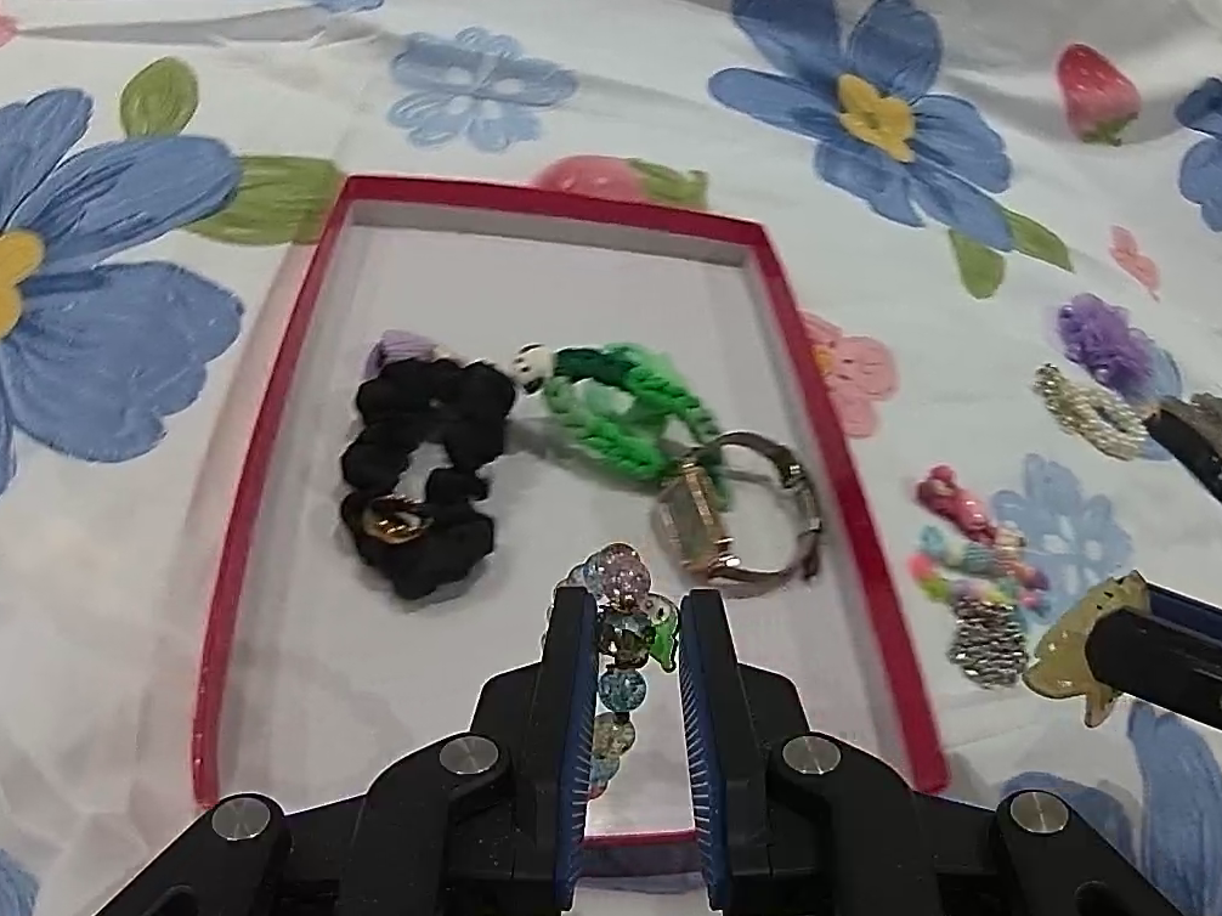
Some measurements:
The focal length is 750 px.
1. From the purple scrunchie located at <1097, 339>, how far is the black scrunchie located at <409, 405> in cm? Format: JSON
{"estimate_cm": 43.5}
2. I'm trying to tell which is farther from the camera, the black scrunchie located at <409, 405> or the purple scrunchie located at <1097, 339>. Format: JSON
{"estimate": "purple scrunchie"}
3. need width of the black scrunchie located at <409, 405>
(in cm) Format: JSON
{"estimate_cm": 5.0}
